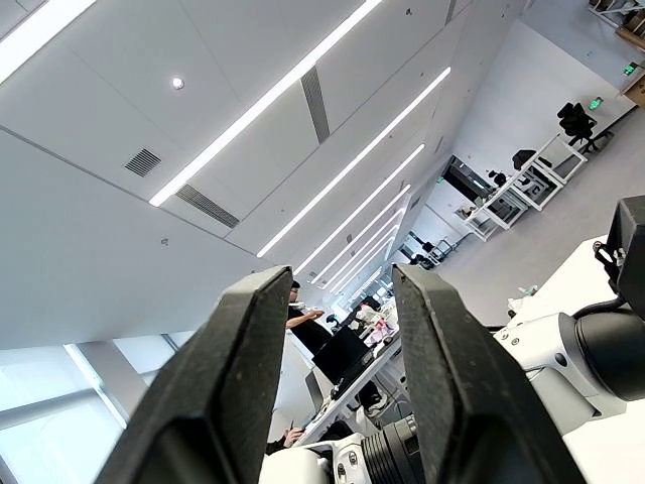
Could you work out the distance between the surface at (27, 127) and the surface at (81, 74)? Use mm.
~329 millimeters
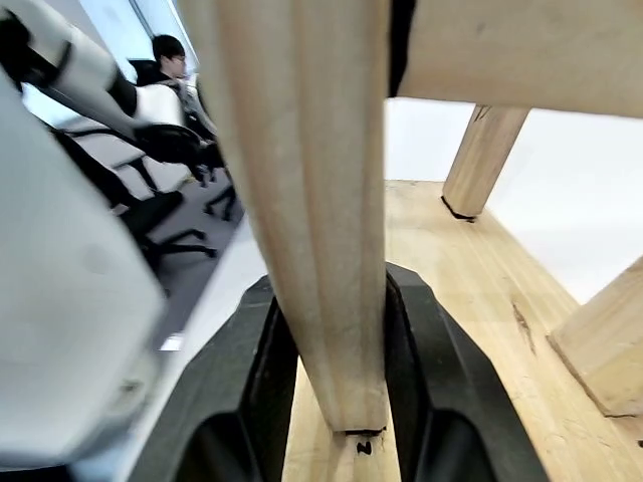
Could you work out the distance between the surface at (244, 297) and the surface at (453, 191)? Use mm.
~250 millimeters
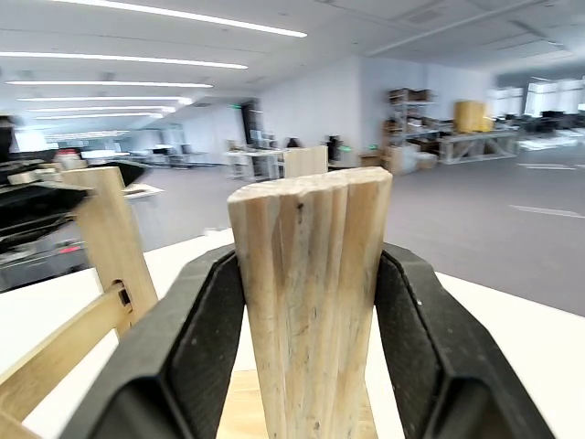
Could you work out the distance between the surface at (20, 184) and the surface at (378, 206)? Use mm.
~226 millimeters
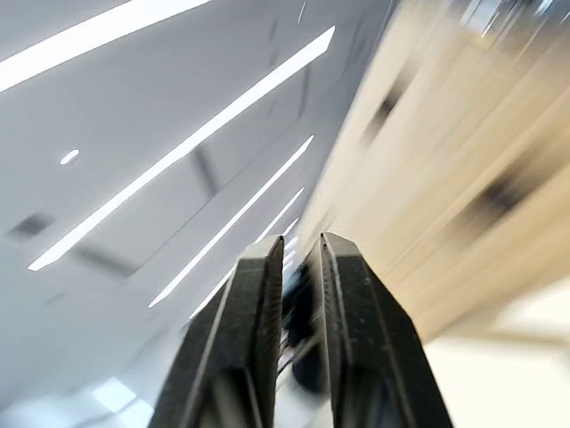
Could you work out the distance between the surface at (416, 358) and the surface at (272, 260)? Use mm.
~41 millimeters
